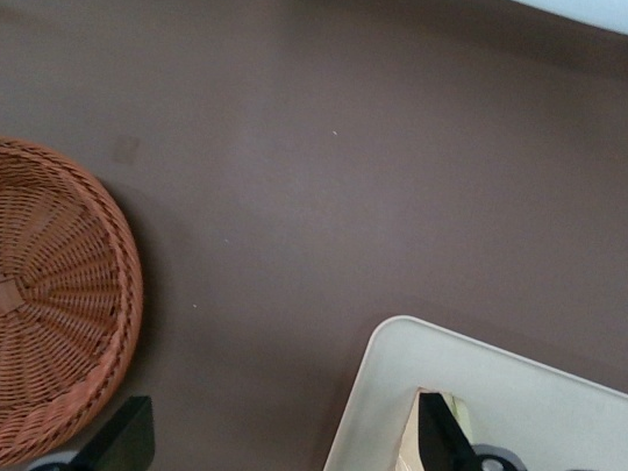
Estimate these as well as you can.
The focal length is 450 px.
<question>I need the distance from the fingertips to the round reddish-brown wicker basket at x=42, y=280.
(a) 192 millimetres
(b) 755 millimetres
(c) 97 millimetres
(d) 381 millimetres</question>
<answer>(d)</answer>
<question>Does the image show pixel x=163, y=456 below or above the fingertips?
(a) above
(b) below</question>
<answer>(b)</answer>
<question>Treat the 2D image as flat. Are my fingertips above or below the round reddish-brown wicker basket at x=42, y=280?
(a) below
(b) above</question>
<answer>(a)</answer>
